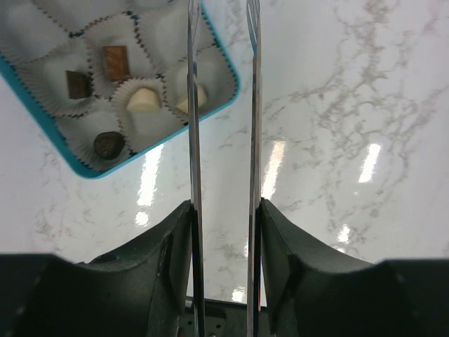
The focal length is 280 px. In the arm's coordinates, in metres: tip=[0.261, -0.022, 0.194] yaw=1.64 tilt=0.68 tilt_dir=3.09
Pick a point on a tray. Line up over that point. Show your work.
Tray: pixel (49, 123)
Spot straight below the gripper: (212, 153)
Gap right in the picture ≈ -0.162 m
Gap up in the picture ≈ 0.039 m
Picture right, in the arm's axes = (cos(yaw), sin(yaw)) = (cos(1.64), sin(1.64)) = (-0.069, 0.998)
Picture up, in the arm's axes = (-sin(yaw), cos(yaw)) = (-0.998, -0.069)
Move = gap right · picture right + gap up · picture up = -0.162 · (-0.069, 0.998) + 0.039 · (-0.998, -0.069) = (-0.028, -0.164) m
Goal = tip + move = (0.261, -0.022) + (-0.028, -0.164) = (0.233, -0.186) m
Length of the move = √((-0.028)² + (-0.164)²) = 0.166 m
Lined up to begin with (within 0.02 m)? 0.166 ≥ 0.02, so no
